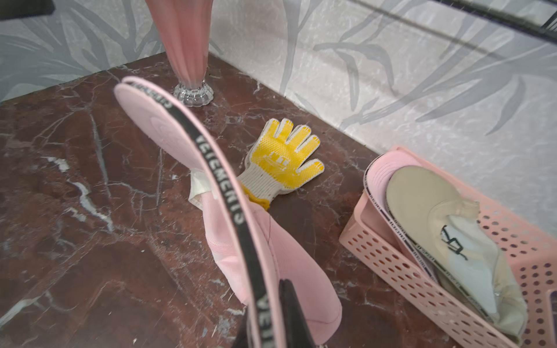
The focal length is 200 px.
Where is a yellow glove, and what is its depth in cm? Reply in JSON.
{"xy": [275, 173], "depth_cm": 37.5}
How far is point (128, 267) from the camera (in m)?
0.266
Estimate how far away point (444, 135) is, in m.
0.415
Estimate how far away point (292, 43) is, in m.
0.494
